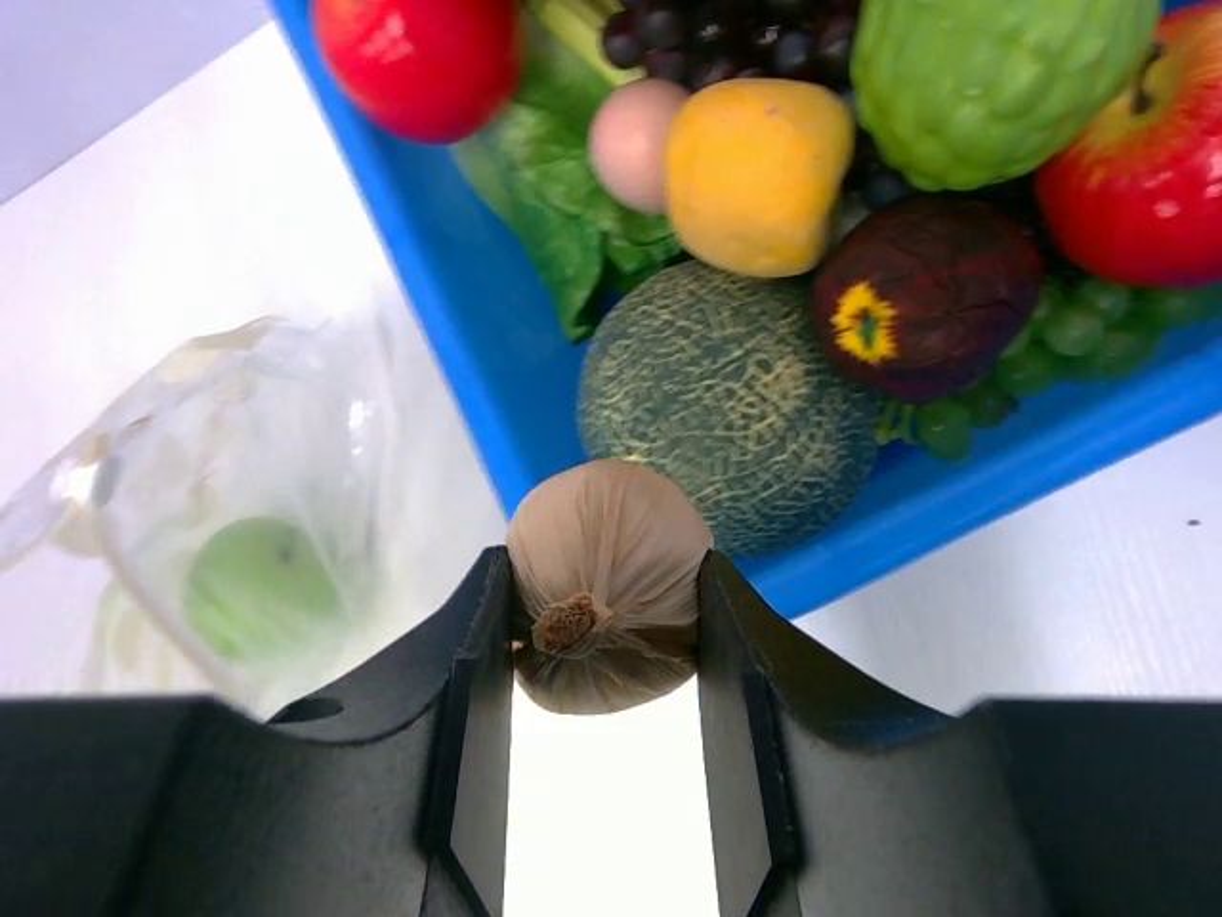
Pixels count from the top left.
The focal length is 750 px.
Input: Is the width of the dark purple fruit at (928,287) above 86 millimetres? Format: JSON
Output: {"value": false}
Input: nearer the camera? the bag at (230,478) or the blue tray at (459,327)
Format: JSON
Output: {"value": "blue tray"}
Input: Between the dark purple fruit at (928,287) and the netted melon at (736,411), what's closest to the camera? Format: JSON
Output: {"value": "dark purple fruit"}
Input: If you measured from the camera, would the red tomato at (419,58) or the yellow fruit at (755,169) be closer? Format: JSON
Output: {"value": "yellow fruit"}
